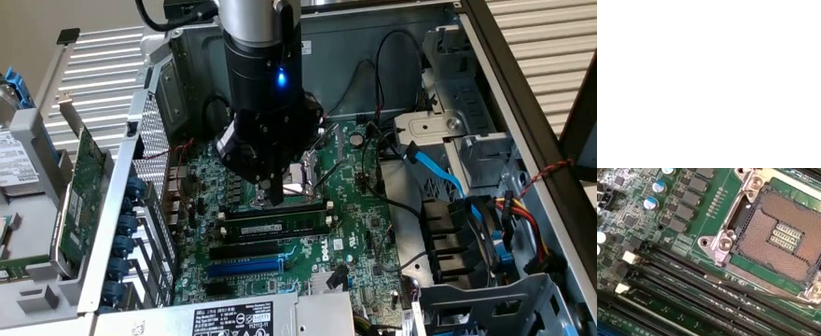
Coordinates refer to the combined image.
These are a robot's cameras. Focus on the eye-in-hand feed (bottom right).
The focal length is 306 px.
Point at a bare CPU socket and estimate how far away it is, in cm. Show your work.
Position in the image: (789, 238)
Edges: (770, 269), (801, 204)
Span in pixels = √((801 − 770)² + (269 − 204)²) = 72 px
Real span ≈ 4.9 cm
Depth = focal length × real span / span in pixels = 306 × 4.9 / 72 = 20.8 cm
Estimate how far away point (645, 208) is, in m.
0.214
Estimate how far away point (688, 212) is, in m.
0.206
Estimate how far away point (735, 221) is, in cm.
21.1
